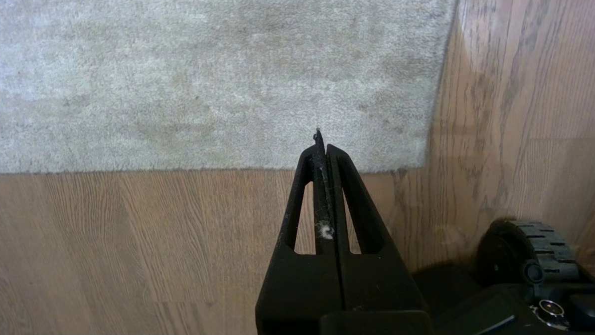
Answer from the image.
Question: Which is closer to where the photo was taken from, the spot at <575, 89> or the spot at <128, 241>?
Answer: the spot at <575, 89>

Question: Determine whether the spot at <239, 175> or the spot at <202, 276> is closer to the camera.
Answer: the spot at <239, 175>

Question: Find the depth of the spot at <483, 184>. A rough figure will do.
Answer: 20 inches

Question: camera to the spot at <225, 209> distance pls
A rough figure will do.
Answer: 21 inches

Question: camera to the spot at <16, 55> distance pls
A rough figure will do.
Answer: 17 inches

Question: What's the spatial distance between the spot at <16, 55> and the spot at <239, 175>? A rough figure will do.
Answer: 13 inches

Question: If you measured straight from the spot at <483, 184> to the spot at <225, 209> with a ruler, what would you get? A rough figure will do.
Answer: 16 inches

